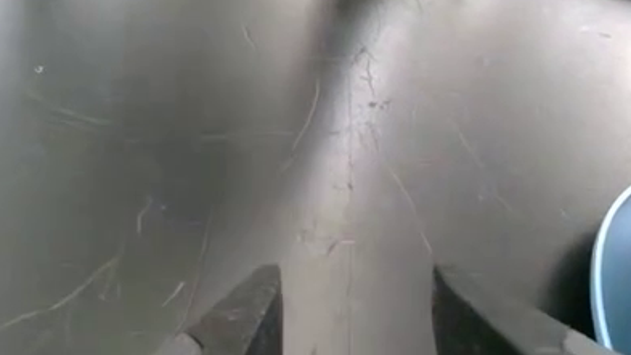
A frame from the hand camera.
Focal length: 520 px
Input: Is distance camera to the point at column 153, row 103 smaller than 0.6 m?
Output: Yep
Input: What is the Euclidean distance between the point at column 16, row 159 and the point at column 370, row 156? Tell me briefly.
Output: Somewhere around 0.160 m.
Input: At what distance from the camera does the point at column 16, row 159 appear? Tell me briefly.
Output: The point at column 16, row 159 sits about 0.211 m away.
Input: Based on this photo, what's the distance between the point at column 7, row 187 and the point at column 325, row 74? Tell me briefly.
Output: Straight line: 0.172 m.
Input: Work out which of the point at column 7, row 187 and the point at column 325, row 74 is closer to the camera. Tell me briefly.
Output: The point at column 7, row 187 is nearer the lens.
